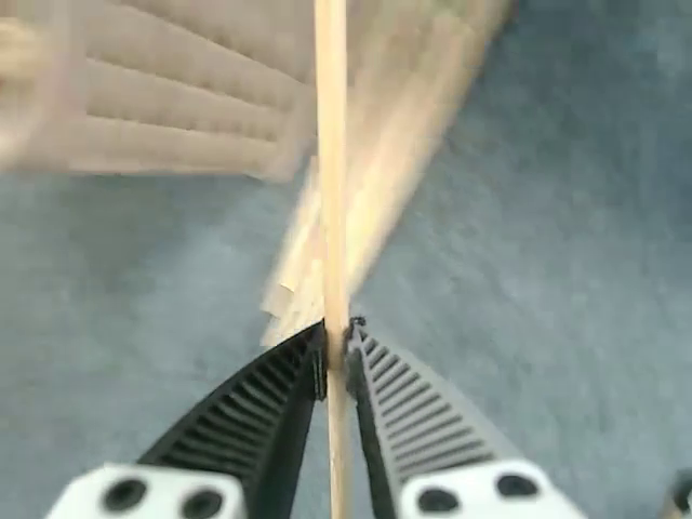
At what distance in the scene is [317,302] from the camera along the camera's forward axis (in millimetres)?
256

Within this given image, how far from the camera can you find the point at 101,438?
322 millimetres

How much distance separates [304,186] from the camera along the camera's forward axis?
0.25 m

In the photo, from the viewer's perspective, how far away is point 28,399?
0.34 m

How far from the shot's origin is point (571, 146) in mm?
209

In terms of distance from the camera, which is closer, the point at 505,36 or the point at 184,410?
the point at 505,36

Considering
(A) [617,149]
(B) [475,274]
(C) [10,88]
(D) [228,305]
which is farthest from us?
(D) [228,305]

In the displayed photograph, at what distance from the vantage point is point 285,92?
0.24 meters

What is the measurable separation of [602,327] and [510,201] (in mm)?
69

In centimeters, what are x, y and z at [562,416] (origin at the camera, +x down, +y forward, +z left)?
(7.4, 22.9, -10.1)

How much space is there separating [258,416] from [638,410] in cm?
19.7

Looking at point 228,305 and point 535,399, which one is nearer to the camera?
point 535,399

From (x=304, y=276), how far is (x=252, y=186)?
0.06 metres

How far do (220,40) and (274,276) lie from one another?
125 millimetres

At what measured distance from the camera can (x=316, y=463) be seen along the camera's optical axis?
0.27 metres

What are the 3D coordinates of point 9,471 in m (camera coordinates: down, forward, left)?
(0.156, 0.356, 0.246)

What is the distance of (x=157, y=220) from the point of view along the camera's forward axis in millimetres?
279

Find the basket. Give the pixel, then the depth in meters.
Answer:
(163, 97), 0.161 meters
